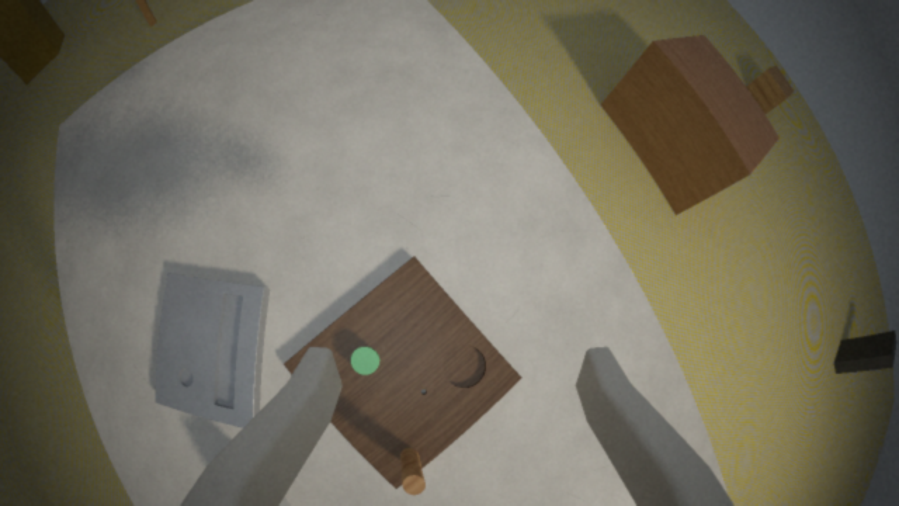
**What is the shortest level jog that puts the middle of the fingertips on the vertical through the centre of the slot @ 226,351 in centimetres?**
15

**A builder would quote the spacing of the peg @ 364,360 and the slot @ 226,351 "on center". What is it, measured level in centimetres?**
10

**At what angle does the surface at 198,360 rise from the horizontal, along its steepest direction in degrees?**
0

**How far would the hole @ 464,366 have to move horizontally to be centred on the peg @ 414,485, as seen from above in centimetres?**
8

